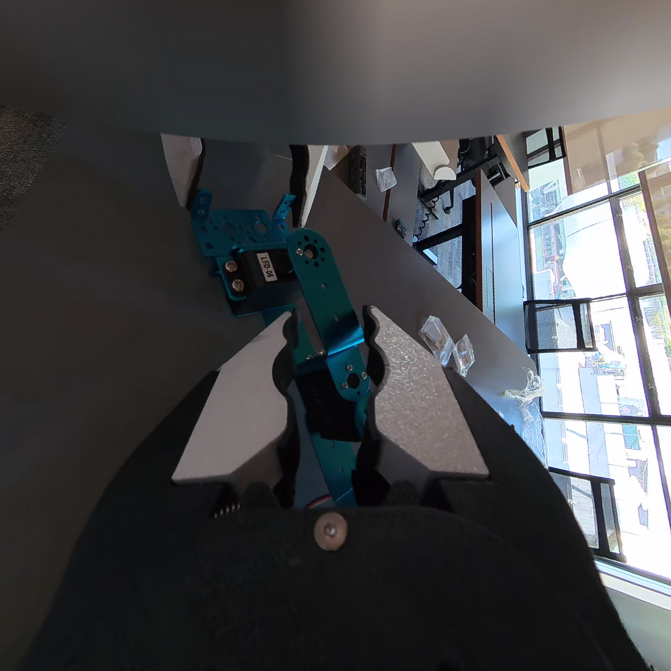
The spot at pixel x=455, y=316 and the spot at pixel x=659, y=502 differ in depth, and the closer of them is the spot at pixel x=455, y=316.
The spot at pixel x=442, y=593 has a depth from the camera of 4.3 centimetres.
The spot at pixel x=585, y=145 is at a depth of 342.7 centimetres.
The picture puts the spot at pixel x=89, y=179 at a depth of 13.3 centimetres.
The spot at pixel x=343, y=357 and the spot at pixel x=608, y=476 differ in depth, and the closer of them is the spot at pixel x=343, y=357.
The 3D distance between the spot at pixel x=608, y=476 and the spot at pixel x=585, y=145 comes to 373.1 centimetres.
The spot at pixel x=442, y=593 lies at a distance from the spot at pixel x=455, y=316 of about 37.1 centimetres.
